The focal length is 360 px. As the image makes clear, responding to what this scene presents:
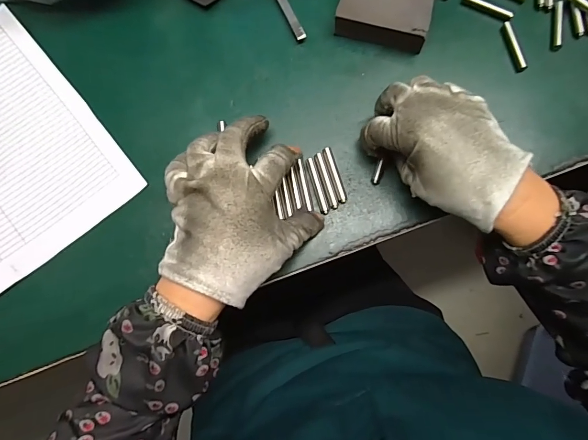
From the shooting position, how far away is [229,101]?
0.321 metres

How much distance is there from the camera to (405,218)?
29.5 cm

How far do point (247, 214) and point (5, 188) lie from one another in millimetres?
219

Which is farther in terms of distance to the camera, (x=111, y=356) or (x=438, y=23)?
(x=438, y=23)

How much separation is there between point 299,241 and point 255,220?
43 millimetres

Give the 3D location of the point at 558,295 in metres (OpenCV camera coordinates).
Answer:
(0.180, 0.051, 0.239)

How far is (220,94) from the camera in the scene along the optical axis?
0.324 m

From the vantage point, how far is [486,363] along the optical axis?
39.57 inches

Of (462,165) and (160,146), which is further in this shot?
(160,146)

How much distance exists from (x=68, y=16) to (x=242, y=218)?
26.9 centimetres

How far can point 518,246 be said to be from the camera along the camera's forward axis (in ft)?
0.767

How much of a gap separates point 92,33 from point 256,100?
0.165 metres

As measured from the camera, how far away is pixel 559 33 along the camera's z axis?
11.95 inches

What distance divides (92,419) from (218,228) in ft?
0.429

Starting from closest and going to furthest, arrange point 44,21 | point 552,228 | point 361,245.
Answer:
point 552,228 → point 361,245 → point 44,21

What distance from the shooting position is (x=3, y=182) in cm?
32.0

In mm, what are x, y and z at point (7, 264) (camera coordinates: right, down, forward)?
(-226, 34, 313)

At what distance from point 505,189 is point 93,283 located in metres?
0.403

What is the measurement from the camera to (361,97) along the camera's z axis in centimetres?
31.1

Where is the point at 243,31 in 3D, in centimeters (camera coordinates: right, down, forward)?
(-4.6, -17.6, 33.1)

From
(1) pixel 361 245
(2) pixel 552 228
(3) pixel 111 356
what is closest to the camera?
(2) pixel 552 228

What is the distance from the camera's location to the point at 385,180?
30.0cm

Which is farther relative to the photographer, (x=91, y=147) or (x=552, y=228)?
(x=91, y=147)
